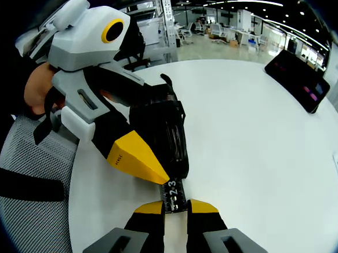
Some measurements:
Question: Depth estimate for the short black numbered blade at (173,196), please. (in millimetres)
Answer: about 102 mm

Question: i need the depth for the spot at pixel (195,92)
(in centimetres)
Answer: about 22.9 cm

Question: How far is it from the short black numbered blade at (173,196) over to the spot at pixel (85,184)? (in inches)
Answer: about 5.6 in

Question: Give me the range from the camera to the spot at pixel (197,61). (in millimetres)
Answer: about 352 mm

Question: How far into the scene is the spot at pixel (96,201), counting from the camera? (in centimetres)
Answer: about 12.5 cm

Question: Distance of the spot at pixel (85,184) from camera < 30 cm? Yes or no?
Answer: yes

